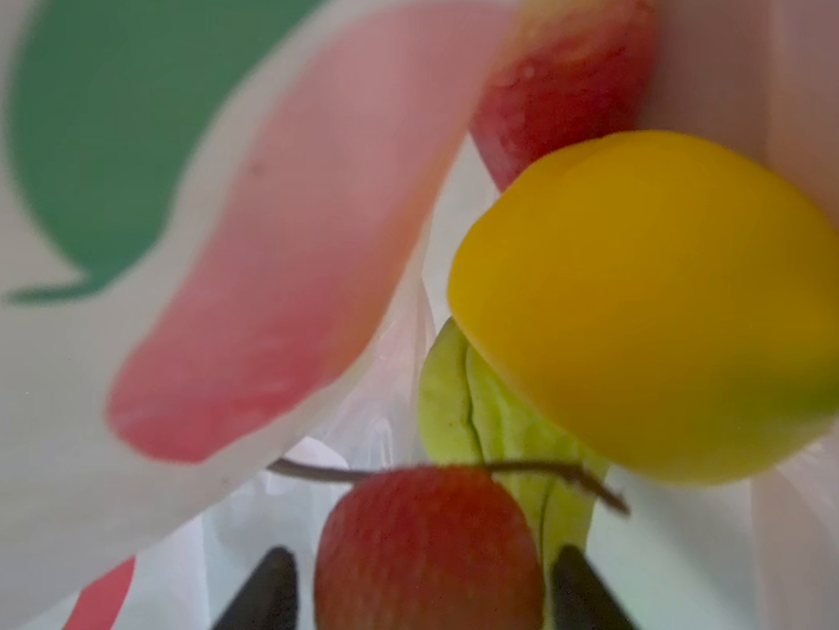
Query: Which direction, left or right, would you tug the strawberry @ (572, 72) to get it nearer the middle of the image?
Result: left
Query: If the strawberry @ (572, 72)'s image x-coordinate (increasing rightward) were mistakenly reported using the red-yellow fruit @ (430, 573)'s, would the value be too small or too large?
Result: too small
